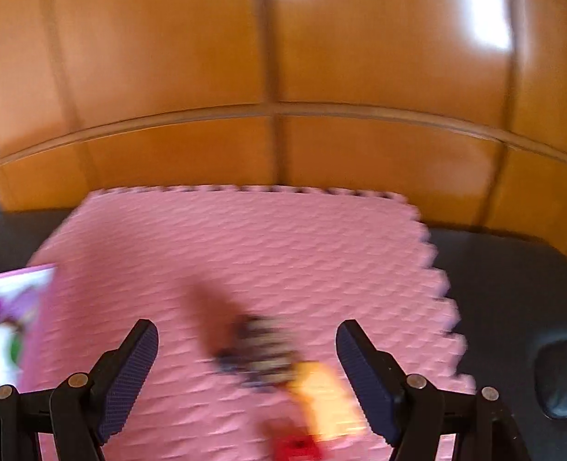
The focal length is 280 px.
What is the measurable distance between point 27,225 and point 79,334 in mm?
469

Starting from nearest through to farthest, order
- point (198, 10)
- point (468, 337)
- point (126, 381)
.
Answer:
point (126, 381) → point (468, 337) → point (198, 10)

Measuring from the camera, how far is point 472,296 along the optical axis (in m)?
0.286

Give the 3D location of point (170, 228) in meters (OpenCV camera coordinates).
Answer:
(-0.158, -0.003, 0.375)

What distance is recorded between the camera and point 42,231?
43.7cm

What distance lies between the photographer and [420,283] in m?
0.296

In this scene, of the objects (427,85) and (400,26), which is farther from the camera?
(427,85)

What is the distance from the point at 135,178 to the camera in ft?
1.557

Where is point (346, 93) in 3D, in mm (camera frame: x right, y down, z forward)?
(93, -193, 362)

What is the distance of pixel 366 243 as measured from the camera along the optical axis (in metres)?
0.350

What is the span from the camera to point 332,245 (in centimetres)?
34.7

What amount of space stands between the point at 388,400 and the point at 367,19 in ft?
1.343

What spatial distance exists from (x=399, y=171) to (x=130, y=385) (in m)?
0.448

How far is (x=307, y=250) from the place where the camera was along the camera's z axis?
34.1 cm

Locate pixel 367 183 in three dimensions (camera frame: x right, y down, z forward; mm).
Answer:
(138, -77, 445)

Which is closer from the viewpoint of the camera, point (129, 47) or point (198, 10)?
point (198, 10)

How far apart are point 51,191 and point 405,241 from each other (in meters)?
0.729

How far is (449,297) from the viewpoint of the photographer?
28.2 centimetres

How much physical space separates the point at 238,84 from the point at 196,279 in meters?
0.276

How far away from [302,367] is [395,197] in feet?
1.094

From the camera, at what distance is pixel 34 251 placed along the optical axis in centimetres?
37.9

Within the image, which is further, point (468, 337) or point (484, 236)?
point (484, 236)

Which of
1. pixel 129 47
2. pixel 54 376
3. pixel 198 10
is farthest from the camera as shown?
pixel 129 47
